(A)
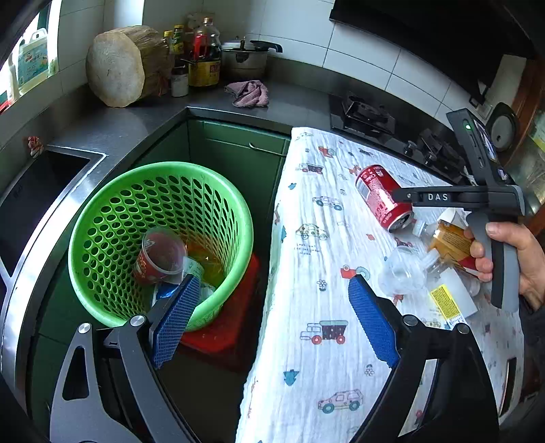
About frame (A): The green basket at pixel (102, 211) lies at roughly 25.5 centimeters from the camera.
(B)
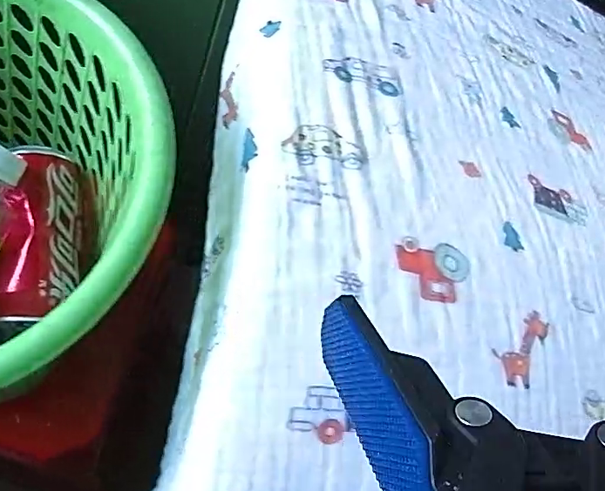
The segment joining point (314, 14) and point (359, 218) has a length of 15.7 centimeters.
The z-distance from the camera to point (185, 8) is 61.2 centimeters.
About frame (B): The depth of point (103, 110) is 28.4 centimeters.
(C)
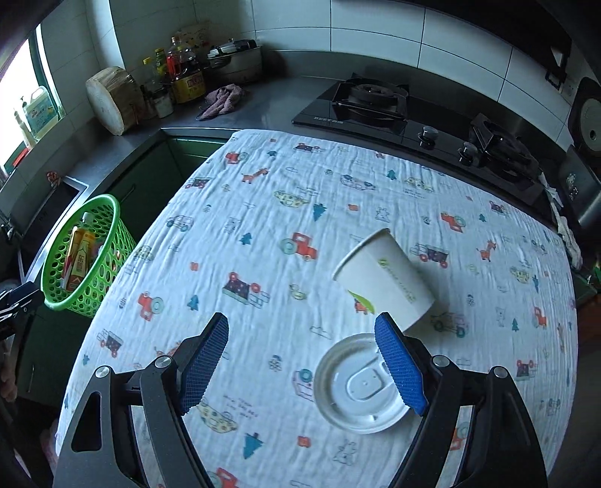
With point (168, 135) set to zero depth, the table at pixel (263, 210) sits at -26.6 centimeters.
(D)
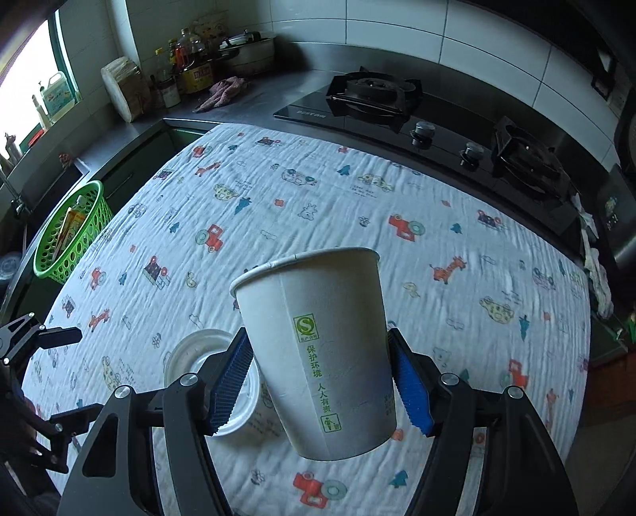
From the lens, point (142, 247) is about 27.4 centimeters away.
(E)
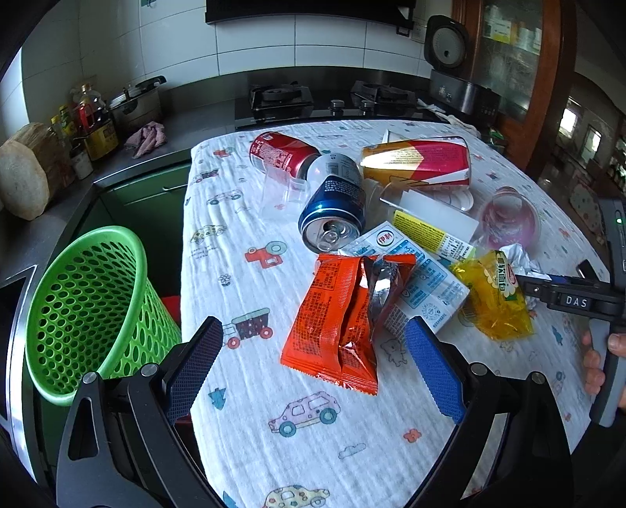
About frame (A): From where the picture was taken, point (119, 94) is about 45.7 centimeters away.
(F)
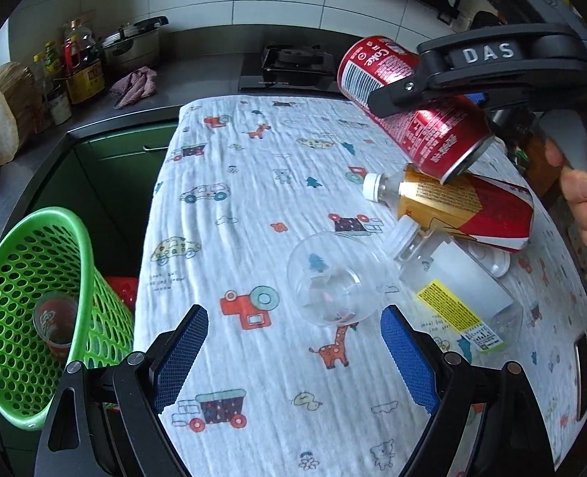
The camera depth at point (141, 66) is 52.1 centimeters.
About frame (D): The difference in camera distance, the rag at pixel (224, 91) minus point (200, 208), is 22.2 centimeters.
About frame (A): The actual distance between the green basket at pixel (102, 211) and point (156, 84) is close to 44.0 centimeters.
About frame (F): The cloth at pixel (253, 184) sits 25.6 centimeters from the camera.
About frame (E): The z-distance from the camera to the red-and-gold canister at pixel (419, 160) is 25.6 centimeters.
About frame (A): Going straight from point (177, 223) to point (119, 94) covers 53.3 centimeters.
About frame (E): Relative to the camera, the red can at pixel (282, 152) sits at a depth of 28.9 centimeters.
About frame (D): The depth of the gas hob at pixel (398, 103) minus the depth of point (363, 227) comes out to 16.9 centimeters.
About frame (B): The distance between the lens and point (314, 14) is 34.0 centimeters.
